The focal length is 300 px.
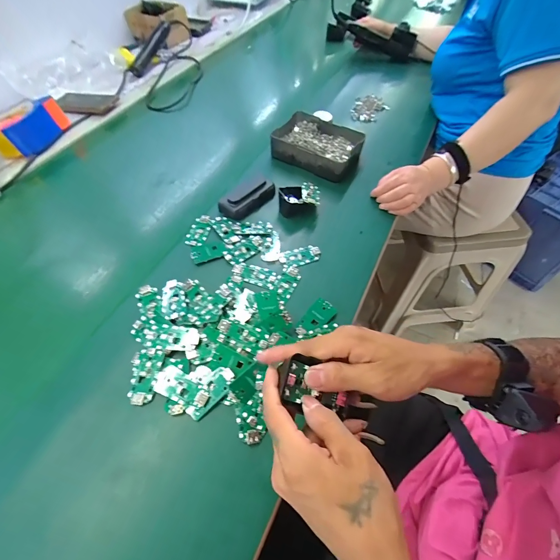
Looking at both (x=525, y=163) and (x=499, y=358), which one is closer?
(x=499, y=358)

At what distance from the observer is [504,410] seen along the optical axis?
27.3 cm

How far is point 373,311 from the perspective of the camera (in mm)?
1164

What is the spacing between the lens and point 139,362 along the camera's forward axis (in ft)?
1.208

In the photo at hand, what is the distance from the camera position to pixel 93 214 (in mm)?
873

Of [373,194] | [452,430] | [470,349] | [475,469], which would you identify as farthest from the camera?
[373,194]

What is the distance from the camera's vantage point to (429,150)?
28.96 inches

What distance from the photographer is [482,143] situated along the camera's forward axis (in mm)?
538

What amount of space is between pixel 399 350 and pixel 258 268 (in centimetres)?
25.3

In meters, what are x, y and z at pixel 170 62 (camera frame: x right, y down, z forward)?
(-0.322, -0.643, 0.891)

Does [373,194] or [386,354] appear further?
[373,194]

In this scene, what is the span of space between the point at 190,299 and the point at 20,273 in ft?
1.524

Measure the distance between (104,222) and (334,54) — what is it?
36.21 inches

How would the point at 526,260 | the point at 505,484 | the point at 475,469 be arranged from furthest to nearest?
the point at 526,260 → the point at 475,469 → the point at 505,484

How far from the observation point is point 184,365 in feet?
1.212

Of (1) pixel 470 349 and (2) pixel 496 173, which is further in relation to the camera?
(2) pixel 496 173

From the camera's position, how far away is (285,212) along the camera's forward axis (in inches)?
20.43

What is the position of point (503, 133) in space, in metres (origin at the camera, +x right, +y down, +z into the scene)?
(0.390, -0.256, 0.525)

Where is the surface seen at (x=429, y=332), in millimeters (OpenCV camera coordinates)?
(578, 202, 1169)

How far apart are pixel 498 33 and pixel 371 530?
0.777 meters

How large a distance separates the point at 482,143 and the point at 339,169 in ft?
0.838

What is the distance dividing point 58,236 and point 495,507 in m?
0.984

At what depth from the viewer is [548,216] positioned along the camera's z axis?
1093 mm
